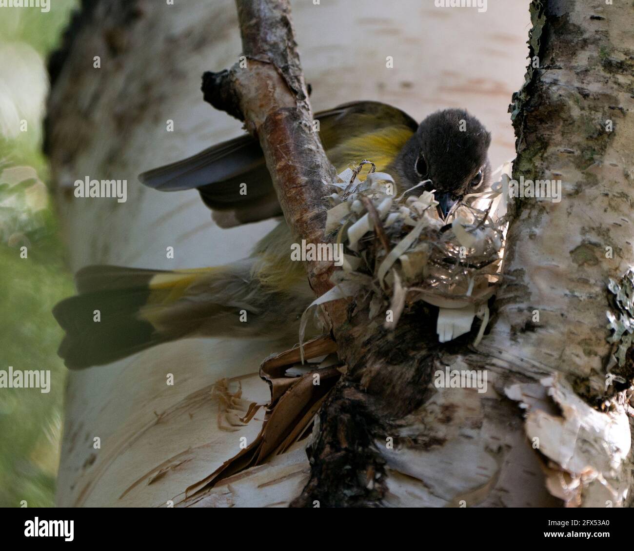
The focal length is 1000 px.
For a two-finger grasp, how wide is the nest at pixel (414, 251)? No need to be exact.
In reality, the nest at pixel (414, 251) is 5 cm wide.

